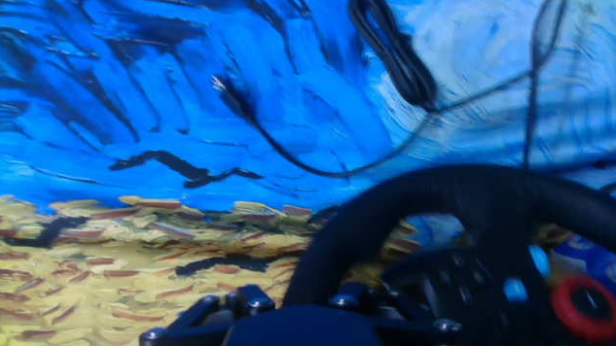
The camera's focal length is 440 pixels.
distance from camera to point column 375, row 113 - 36 cm
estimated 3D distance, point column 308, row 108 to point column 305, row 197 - 7 cm
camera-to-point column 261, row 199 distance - 36 cm
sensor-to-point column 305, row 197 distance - 36 cm
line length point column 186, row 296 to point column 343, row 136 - 19 cm
